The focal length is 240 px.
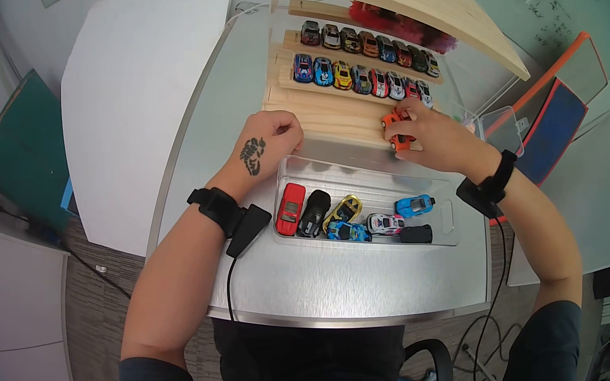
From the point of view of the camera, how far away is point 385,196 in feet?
1.212

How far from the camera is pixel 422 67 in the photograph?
34.8cm

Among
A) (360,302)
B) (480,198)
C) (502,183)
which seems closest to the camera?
(502,183)

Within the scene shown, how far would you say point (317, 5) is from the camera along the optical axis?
31.6cm

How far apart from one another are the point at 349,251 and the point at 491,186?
21.5 cm

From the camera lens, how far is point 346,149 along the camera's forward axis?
0.377 m

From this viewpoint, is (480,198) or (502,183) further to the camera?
(480,198)

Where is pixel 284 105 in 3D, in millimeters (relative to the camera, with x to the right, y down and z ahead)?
(-34, -140, 383)

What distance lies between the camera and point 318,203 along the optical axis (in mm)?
330

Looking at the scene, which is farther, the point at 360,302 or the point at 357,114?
the point at 357,114

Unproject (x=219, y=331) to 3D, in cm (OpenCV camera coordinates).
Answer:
(-15.8, 26.4, 37.8)

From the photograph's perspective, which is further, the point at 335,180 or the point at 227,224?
the point at 335,180

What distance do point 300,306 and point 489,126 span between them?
0.994 m

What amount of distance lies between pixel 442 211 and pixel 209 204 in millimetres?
336

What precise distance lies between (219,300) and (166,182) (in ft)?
0.607

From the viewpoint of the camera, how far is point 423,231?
1.103 feet

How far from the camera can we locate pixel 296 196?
1.054 feet

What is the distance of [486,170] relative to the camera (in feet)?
0.791

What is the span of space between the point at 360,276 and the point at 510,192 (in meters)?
0.234

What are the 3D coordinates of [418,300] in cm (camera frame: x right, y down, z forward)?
(17.8, 17.2, 32.3)

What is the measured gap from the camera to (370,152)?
1.293 feet

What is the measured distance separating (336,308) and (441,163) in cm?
24.2

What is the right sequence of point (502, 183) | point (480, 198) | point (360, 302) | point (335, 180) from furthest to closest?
point (335, 180)
point (360, 302)
point (480, 198)
point (502, 183)
